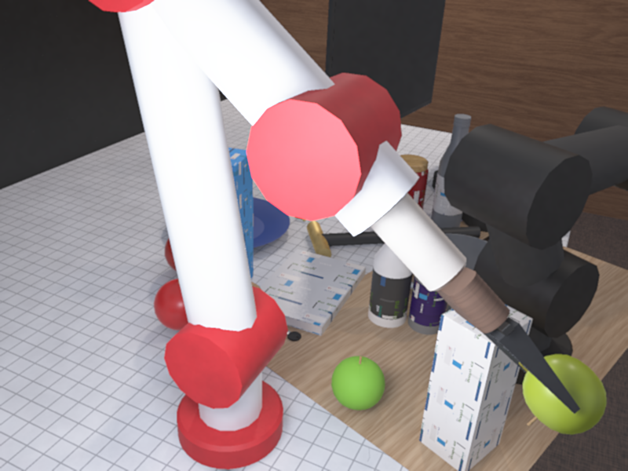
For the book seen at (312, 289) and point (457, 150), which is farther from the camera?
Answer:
The book seen at (312, 289)
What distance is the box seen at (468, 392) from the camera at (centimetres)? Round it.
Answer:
62 centimetres
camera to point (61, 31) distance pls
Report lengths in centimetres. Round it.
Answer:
131 centimetres
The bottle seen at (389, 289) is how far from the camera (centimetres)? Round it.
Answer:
86 centimetres
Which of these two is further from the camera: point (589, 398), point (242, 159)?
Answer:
Point (242, 159)
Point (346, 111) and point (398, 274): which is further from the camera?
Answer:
Point (398, 274)
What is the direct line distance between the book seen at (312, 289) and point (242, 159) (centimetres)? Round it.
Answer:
24 centimetres
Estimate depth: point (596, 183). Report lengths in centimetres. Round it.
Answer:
74 centimetres
